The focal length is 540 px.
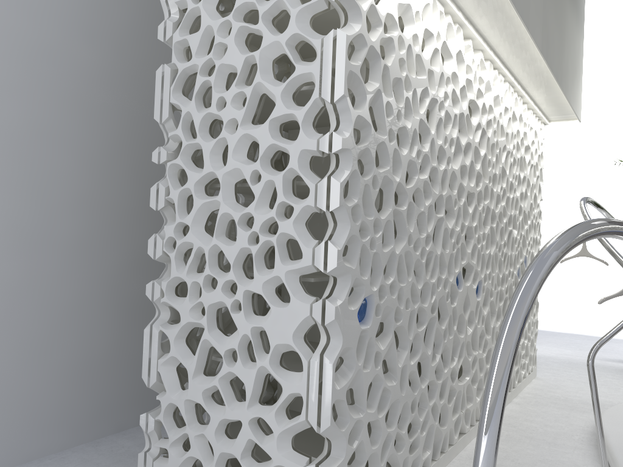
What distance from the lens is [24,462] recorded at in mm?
3568

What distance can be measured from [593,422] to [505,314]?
426 centimetres

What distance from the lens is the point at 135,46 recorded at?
423cm

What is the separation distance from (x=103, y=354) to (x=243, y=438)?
1844mm

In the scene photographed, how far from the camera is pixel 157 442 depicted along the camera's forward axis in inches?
120

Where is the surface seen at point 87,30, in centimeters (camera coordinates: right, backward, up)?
(-161, -387, 146)

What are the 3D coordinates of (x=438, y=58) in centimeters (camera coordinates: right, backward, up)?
(82, -348, 113)

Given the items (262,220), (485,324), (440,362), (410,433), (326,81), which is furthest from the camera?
(485,324)

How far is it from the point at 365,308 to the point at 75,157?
7.92ft

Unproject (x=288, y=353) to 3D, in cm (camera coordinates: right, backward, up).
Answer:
(-14, -317, -71)

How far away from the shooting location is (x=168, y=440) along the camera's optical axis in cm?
300

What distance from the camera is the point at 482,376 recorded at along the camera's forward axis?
4.56 m

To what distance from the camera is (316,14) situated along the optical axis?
106 inches

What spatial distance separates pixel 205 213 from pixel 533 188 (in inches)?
179

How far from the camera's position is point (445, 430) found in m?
3.77

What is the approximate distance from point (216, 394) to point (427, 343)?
1.41 m

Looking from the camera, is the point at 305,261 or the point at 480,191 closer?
the point at 305,261

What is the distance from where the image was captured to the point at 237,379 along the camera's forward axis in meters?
3.68

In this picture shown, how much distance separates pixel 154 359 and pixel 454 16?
293 centimetres

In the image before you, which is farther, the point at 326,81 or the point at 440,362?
the point at 440,362

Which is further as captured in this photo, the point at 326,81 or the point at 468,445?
the point at 468,445

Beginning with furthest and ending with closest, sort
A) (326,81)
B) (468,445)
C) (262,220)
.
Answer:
(468,445) > (262,220) > (326,81)

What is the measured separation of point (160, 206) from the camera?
3063 millimetres
